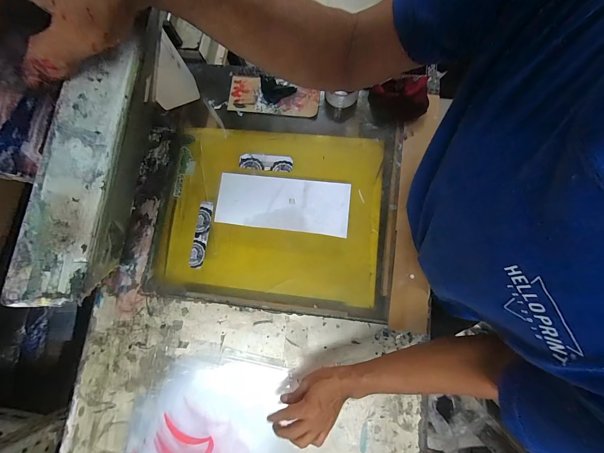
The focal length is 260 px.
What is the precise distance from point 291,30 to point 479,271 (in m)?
0.303

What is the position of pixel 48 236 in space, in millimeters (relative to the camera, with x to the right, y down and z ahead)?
(-167, 6, 171)

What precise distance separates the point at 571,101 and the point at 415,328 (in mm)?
459

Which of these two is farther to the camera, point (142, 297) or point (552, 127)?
point (142, 297)

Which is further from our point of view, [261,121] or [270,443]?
[261,121]

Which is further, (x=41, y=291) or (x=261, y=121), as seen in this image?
(x=261, y=121)

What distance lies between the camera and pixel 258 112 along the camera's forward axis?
620 millimetres

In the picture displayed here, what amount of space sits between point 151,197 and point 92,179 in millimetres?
458

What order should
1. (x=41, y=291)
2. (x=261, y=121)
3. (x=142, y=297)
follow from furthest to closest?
1. (x=261, y=121)
2. (x=142, y=297)
3. (x=41, y=291)

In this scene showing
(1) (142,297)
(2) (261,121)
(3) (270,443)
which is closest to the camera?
(3) (270,443)

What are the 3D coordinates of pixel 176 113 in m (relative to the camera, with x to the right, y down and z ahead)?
(-0.312, -0.282, 0.646)

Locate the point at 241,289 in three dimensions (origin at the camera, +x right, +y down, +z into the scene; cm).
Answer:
(-13.9, 14.5, 59.4)

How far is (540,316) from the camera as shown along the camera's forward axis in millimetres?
204

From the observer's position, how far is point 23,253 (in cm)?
16.3

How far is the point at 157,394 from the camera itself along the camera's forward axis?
524 mm

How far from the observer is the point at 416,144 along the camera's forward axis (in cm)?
57.8

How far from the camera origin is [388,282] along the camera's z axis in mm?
547

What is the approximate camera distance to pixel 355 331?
1.743ft

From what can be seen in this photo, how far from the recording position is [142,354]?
0.540 m

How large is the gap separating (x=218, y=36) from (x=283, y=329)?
49.2 centimetres

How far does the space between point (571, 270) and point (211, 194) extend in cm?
61.5

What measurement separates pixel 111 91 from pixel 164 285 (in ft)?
1.517

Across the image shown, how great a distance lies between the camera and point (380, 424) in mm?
500
